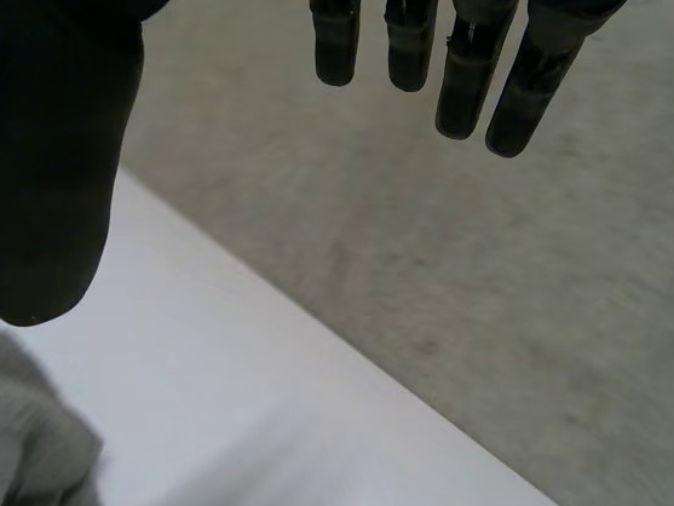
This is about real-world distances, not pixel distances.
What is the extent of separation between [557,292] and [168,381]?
1.594ft

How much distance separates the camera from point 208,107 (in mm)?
796

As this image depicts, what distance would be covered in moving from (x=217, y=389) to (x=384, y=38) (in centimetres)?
51.7

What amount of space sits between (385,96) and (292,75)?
0.156m

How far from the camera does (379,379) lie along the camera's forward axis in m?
0.679

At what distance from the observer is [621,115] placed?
1.906ft

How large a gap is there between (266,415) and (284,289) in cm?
28.5

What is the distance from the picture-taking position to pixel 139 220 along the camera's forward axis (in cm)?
74.2

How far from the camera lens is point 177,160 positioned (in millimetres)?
829

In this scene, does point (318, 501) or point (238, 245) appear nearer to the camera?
point (318, 501)

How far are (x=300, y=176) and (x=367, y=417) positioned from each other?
0.369 meters

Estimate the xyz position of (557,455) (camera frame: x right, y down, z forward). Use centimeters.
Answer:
(29.3, 27.0, 64.3)

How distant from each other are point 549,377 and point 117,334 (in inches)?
21.28

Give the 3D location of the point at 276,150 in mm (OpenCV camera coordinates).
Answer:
(-97, -163, 756)

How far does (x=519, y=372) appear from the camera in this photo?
25.65 inches

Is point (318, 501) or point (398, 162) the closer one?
point (318, 501)

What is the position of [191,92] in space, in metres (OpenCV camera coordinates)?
(-0.249, -0.275, 0.806)

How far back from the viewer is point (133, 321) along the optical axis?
54.1 cm

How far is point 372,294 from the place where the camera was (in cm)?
71.9

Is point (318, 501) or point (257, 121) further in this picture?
point (257, 121)

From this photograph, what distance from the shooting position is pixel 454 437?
0.661 metres
